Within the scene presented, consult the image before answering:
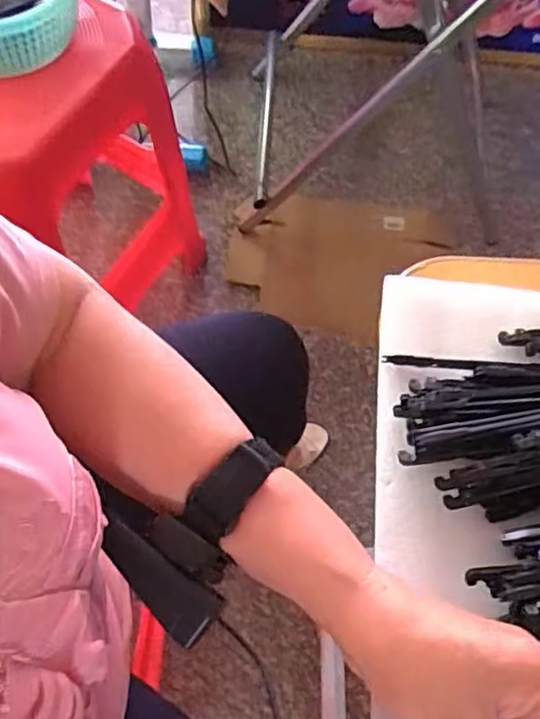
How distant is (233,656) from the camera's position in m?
0.955

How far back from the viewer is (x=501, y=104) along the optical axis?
150.4 cm

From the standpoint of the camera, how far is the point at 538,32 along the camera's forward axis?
4.892 feet

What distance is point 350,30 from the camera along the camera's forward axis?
1.492 meters

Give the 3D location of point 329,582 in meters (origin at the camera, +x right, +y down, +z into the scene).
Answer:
(0.026, 0.105, 0.288)

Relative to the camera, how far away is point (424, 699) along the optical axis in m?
0.267

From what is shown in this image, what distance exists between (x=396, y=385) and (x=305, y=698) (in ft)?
2.413

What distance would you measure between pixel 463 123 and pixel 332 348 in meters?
0.610

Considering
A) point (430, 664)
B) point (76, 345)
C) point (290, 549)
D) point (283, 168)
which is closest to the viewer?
point (430, 664)

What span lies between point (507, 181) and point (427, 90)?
25.6cm

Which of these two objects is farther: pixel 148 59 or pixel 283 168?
pixel 283 168

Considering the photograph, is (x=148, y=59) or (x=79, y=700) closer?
(x=79, y=700)

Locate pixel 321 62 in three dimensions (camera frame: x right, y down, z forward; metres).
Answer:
(0.107, -0.646, 1.544)

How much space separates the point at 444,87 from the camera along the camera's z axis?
1441mm

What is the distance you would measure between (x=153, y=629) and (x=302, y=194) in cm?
89.4

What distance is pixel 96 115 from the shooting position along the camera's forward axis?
852mm

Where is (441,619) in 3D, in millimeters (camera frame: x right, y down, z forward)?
(75, 118, 280)

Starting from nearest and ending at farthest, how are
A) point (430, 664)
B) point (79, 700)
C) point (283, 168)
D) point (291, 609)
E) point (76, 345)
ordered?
point (79, 700) → point (430, 664) → point (76, 345) → point (291, 609) → point (283, 168)

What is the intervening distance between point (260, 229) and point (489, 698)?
1.122 meters

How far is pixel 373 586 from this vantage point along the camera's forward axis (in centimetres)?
28.4

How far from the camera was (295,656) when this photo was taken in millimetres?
960

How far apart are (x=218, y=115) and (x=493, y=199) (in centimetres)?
61.7
